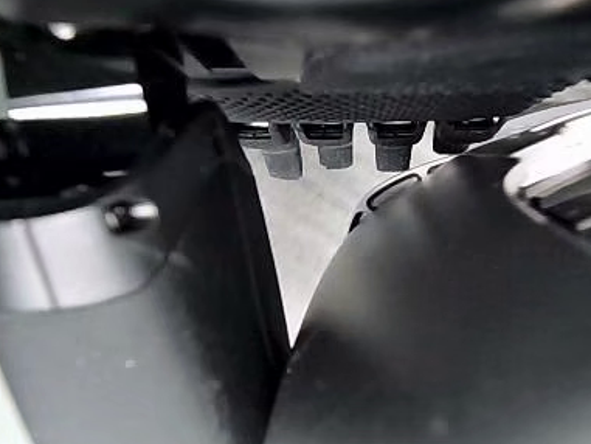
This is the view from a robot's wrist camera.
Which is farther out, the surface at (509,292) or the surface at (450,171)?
It's the surface at (450,171).
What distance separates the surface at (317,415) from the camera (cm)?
I'd estimate 6.6cm.
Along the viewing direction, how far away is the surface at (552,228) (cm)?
Close to 8.4cm.
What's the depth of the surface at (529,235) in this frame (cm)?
The surface at (529,235) sits about 8.2cm away.
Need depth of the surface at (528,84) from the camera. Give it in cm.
It's roughly 6.3cm from the lens.
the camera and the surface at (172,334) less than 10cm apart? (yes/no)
Yes.
